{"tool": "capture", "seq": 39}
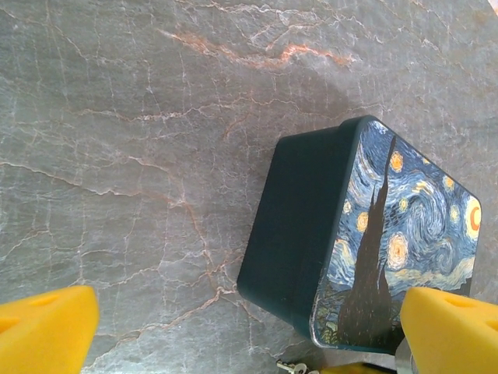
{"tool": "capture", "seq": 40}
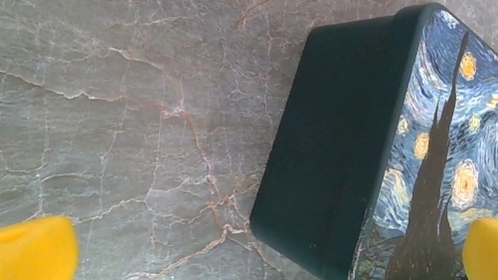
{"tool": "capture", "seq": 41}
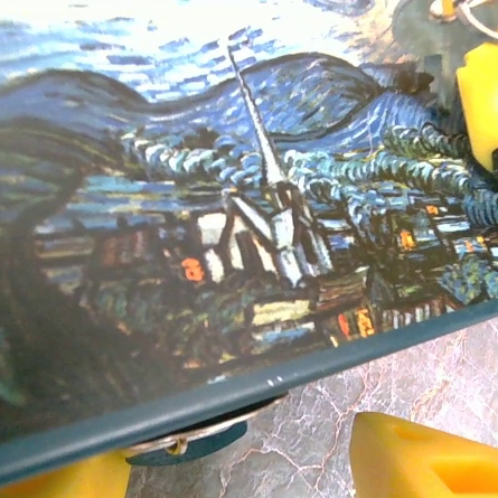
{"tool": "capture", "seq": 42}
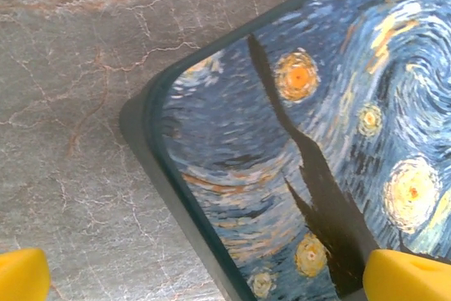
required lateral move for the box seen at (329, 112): Right
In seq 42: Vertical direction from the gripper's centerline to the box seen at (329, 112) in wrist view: Up
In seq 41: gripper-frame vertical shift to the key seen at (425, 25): 8cm up
